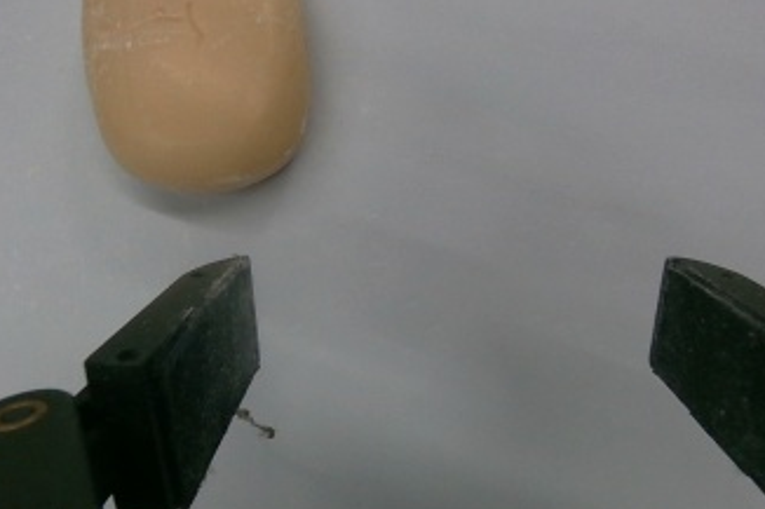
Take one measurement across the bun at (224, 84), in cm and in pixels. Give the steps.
Actual size ~ 5.3 cm
Edge pixels: (90, 84), (310, 84)
Apparent size = 310 - 90 = 220 px
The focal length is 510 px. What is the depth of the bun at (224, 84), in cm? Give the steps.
Distance = focal length * actual size / apparent size = 510 * 5.3 / 220 = 12.3 cm
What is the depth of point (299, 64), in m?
0.134
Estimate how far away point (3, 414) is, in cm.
6.0
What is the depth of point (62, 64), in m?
0.151
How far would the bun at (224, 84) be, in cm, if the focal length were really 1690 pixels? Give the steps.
Distance = focal length * actual size / apparent size = 1690 * 5.3 / 220 = 40.7 cm
